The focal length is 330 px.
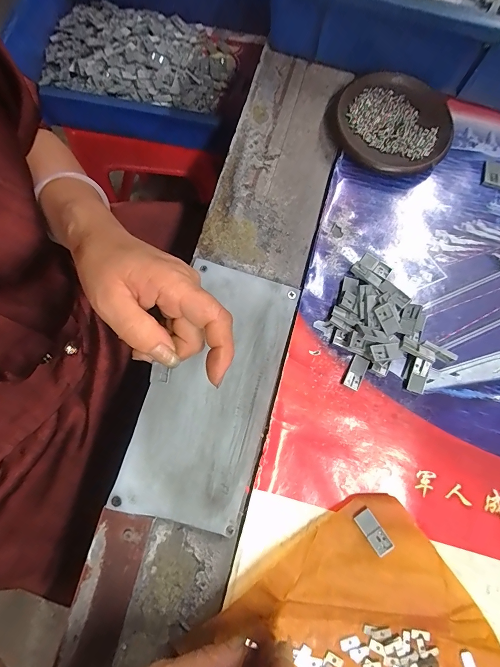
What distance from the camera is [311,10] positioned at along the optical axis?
288 mm

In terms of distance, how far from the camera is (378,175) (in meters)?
0.303

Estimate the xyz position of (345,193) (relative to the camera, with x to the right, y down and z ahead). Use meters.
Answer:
(0.089, -0.131, 0.306)

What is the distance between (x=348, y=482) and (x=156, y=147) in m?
0.576

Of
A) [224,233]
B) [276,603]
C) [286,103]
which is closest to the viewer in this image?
[276,603]

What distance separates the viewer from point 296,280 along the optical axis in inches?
11.27

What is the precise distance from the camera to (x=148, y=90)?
20.33 inches

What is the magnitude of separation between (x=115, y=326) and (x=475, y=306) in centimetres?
29.1

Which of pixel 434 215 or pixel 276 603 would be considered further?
pixel 434 215

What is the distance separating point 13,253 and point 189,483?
221mm

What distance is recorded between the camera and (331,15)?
0.286 metres

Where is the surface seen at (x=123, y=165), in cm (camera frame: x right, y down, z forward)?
(-22.6, -30.0, 58.3)

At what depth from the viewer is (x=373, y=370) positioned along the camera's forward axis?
0.266 m

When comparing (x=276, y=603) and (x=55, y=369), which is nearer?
(x=276, y=603)

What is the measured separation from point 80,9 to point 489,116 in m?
0.694

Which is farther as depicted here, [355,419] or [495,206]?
[495,206]

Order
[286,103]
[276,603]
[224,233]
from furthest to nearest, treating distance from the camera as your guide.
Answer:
[286,103] → [224,233] → [276,603]

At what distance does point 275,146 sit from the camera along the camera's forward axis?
0.321 meters

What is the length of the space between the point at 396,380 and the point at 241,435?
13.3 cm

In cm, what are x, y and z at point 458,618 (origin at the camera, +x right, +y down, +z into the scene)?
(13.9, 18.9, 21.8)

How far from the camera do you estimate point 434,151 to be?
30.5cm

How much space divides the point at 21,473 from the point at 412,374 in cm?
37.7

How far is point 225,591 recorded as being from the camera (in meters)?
0.228
